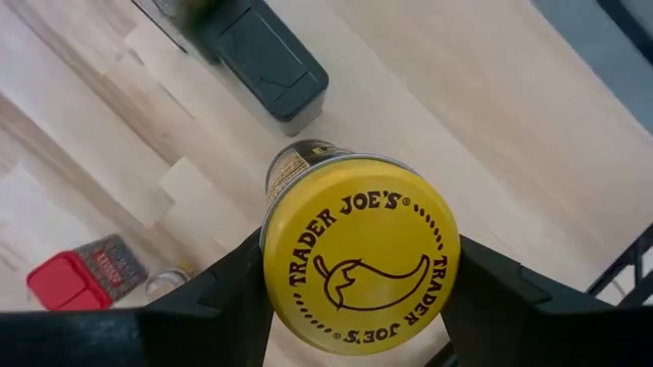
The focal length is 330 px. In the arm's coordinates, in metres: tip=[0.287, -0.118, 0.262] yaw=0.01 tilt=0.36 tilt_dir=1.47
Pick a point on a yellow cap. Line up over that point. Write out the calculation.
Yellow cap: pixel (361, 243)
Going straight down, the gripper lands at: (355, 240)
Error right in the image ≈ -0.004 m
Error up in the image ≈ 0.006 m
Image right, in the arm's axes = (cos(yaw), sin(yaw)) = (cos(0.01), sin(0.01)) = (1.000, 0.010)
Image up, in the arm's axes = (-sin(yaw), cos(yaw)) = (-0.010, 1.000)
Move = error right × image right + error up × image up = -0.004 × (1.000, 0.010) + 0.006 × (-0.010, 1.000) = (-0.004, 0.006) m
New position = tip + move = (0.287, -0.118) + (-0.004, 0.006) = (0.283, -0.112) m
Length of the move = √((-0.004)² + 0.006²) = 0.007 m
Lined up already (within 0.02 m)? 0.007 < 0.02, so yes
